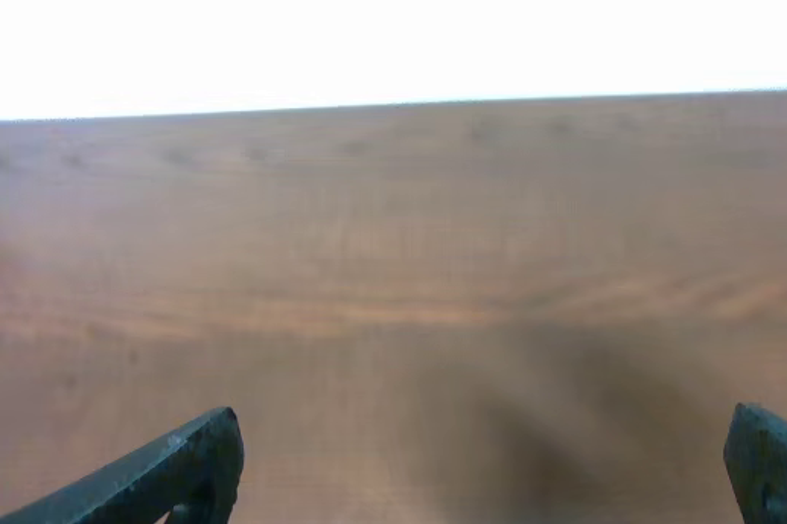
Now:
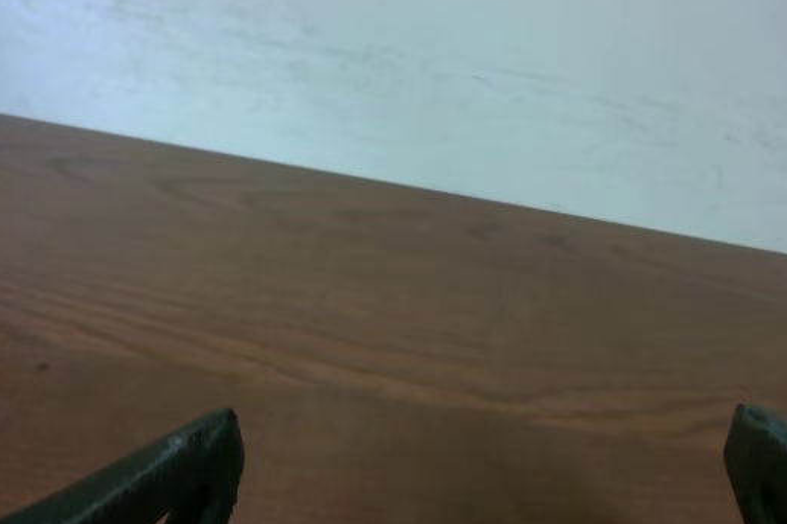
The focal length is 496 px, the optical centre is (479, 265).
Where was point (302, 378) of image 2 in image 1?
[345, 323]
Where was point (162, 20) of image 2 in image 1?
out of view
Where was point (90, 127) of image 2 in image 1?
[89, 113]
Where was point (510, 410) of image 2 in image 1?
[534, 316]
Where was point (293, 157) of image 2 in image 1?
[285, 100]
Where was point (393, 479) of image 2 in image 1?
[440, 396]
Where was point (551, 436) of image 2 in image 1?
[574, 333]
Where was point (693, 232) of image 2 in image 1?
[704, 87]
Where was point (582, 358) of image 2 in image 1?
[596, 252]
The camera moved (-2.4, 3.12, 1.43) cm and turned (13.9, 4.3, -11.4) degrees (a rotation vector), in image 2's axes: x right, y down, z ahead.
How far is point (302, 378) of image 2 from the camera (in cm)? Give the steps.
In image 1: (345, 323)
Lens distortion: small
Without the rotation = (345, 323) rotated by (-13.9, -4.3, 11.4) degrees = (273, 419)
Disparity in y = 419 - 378 = 41 px
Pixels from centre = 419 - 265 = 154 px
Depth = (focal length × move down - pixels from centre × move ahead) / disparity = (496 × 3.12 - 154 × 1.43) / 41 = (1547.52 - 220.22) / 41 = 1327.3 / 41 = 32.4 cm
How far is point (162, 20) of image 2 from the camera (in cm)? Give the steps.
In image 1: out of view, so can't triangulate
Estimated depth ≈ 53.6 cm
